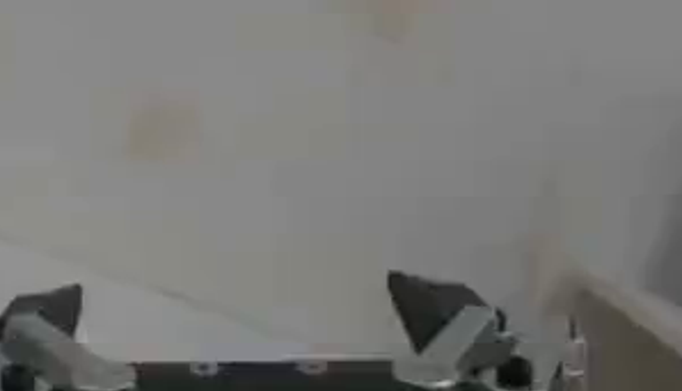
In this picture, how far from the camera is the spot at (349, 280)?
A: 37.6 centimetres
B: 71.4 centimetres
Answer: B
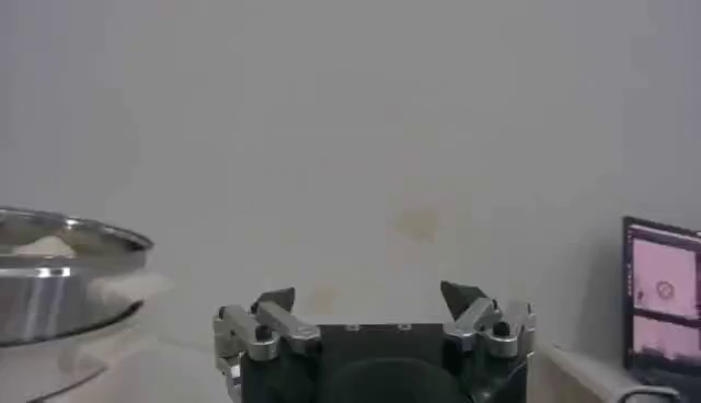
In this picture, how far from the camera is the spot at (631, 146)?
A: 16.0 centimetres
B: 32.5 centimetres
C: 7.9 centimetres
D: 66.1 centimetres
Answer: D
